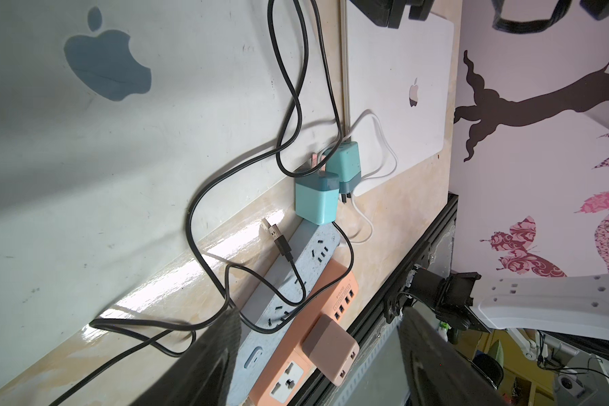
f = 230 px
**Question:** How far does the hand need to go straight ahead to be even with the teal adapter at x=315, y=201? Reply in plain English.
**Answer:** Approximately 127 millimeters.

